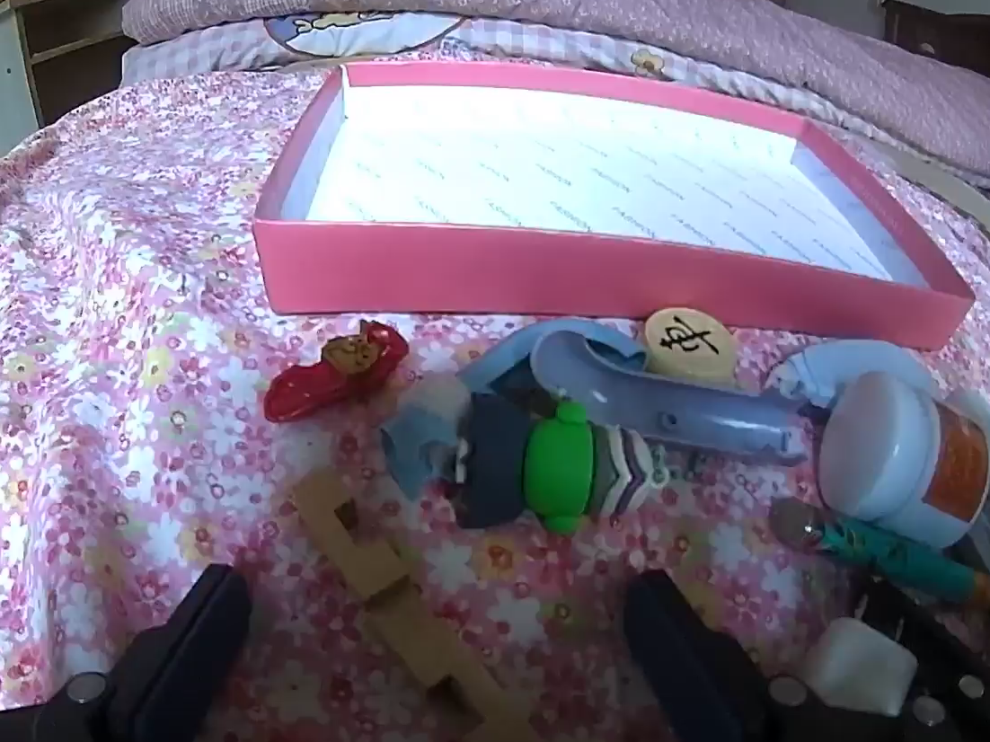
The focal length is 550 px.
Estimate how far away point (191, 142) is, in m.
0.285
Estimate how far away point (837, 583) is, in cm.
11.1
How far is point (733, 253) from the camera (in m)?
0.138
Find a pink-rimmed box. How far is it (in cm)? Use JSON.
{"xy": [319, 265], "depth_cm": 14.8}
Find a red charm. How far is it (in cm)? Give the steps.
Location: (354, 366)
Edge pixels: (267, 418), (400, 335)
Span in the image = sqrt((400 - 267)^2 + (418 - 335)^2) = 157 px
Actual span ≈ 4.1 cm
Distance from the camera = focal length * actual span / span in the image = 550 * 4.1 / 157 = 14.4 cm
